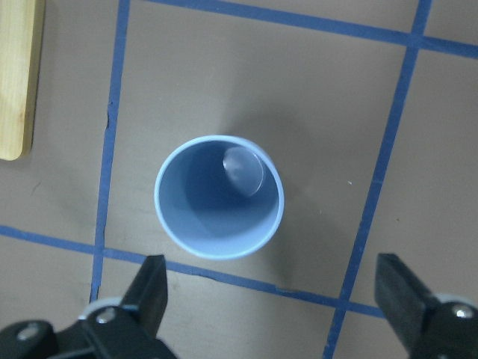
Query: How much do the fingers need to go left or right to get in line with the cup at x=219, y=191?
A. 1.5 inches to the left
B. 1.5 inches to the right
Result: A. 1.5 inches to the left
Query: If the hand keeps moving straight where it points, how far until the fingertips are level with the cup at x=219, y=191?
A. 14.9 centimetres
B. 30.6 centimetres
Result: A. 14.9 centimetres
